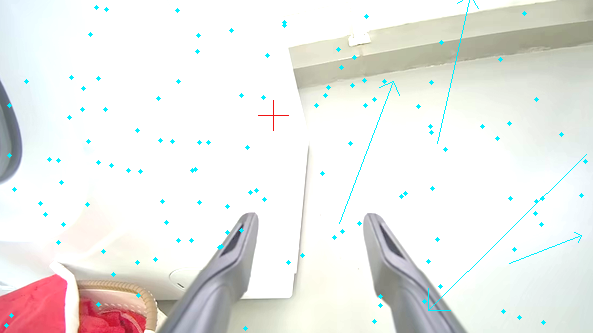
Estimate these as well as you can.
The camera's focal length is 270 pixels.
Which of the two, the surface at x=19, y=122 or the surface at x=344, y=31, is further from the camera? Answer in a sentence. That's the surface at x=344, y=31.
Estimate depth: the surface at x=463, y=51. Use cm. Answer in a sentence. That's 86.3 cm.
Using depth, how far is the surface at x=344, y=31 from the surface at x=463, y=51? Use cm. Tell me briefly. 41.3 cm or so.
